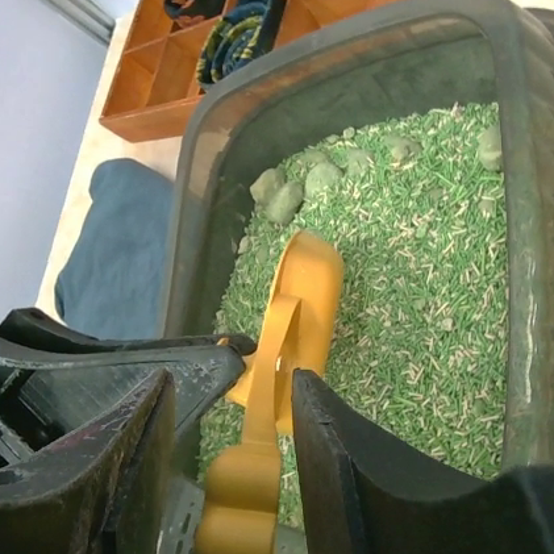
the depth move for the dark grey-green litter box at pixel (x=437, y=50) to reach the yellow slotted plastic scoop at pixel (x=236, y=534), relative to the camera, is closer
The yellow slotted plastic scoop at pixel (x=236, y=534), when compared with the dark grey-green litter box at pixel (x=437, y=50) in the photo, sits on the left.
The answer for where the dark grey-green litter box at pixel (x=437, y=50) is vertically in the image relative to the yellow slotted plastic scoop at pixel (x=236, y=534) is up.
